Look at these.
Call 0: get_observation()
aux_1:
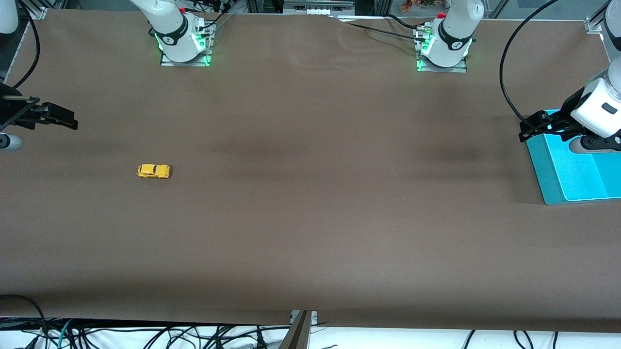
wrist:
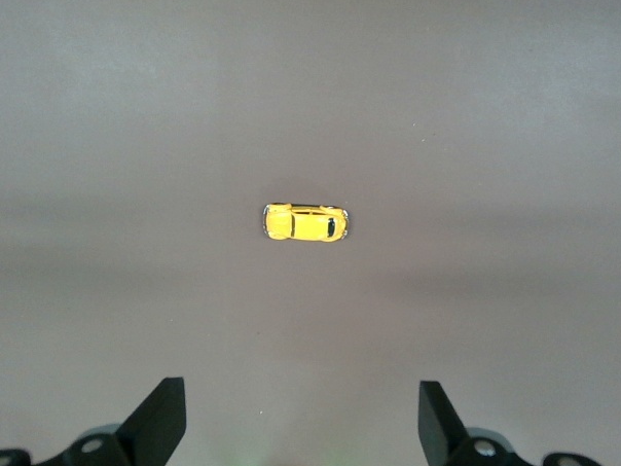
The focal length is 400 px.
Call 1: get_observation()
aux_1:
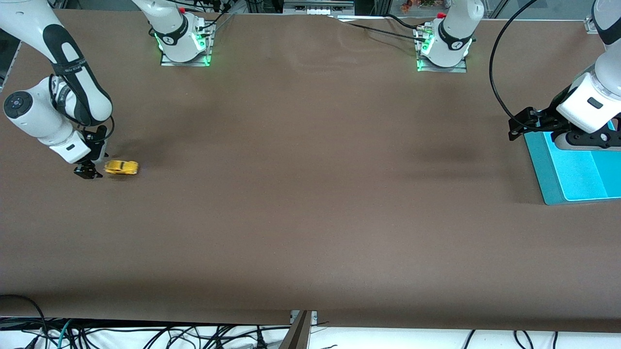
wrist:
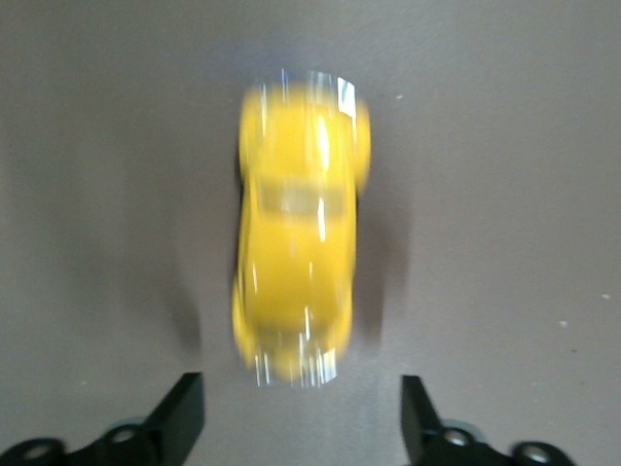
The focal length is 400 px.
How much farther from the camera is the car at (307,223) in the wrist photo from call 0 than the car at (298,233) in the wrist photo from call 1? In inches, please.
15.1 inches
